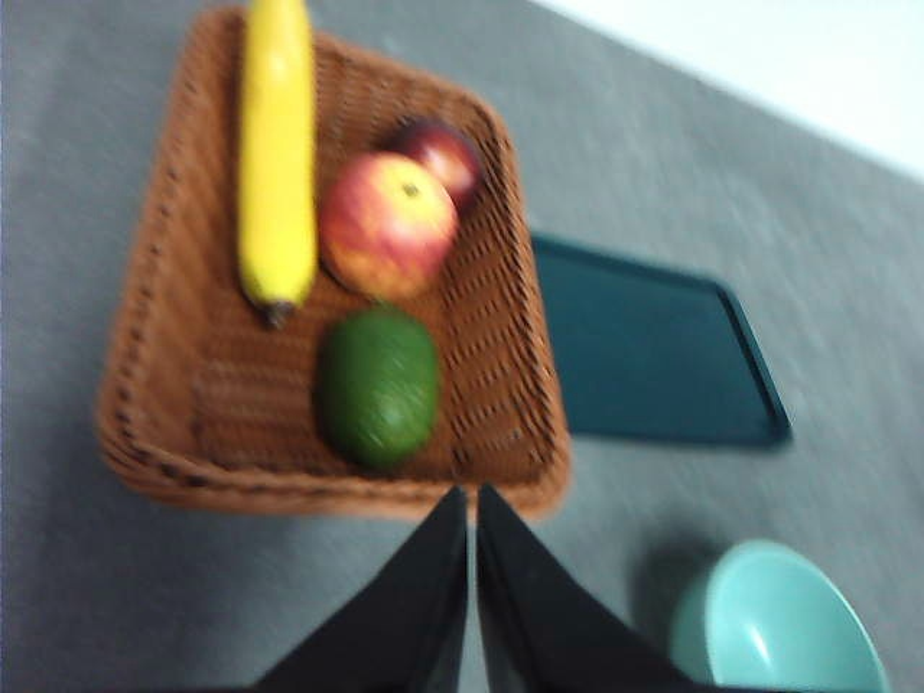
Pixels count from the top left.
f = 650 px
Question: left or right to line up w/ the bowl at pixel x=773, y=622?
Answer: Right

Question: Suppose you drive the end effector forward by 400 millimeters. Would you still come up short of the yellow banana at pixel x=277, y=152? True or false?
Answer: False

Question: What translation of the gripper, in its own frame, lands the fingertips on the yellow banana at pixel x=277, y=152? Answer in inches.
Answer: Left by 3.9 inches / up by 1.9 inches / forward by 9.5 inches

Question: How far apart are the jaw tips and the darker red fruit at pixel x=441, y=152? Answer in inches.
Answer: ~11.0 inches

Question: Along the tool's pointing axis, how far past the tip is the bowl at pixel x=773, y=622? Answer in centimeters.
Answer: ~19.2 centimeters

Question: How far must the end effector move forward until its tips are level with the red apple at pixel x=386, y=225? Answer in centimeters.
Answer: ~21.8 centimeters

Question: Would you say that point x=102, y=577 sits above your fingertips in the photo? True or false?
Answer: False

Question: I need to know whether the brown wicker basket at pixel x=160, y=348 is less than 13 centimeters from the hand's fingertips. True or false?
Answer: False

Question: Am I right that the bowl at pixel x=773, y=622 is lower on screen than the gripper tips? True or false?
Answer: True

